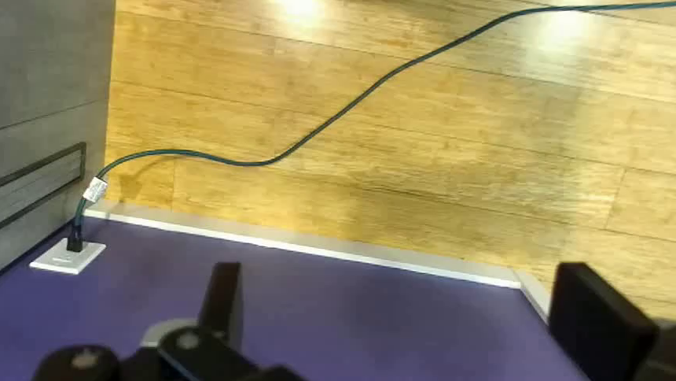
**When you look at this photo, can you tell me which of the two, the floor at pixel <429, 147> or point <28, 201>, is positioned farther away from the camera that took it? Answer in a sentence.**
Ranking the floor at pixel <429, 147> and point <28, 201> by depth, the farther comes out as the floor at pixel <429, 147>.

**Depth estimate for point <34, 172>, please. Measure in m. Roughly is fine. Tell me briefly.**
Along the camera's viewing axis, point <34, 172> is 0.73 meters out.

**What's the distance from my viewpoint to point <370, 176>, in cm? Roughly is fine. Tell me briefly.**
In camera coordinates, point <370, 176> has a depth of 97 centimeters.

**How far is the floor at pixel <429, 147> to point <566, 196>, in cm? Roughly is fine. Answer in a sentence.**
The segment joining the floor at pixel <429, 147> and point <566, 196> has a length of 24 centimeters.

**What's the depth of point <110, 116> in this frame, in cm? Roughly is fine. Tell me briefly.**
Point <110, 116> appears at a camera distance of 93 centimeters.

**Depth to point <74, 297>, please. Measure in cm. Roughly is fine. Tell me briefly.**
The range from the camera to point <74, 297> is 72 centimeters.

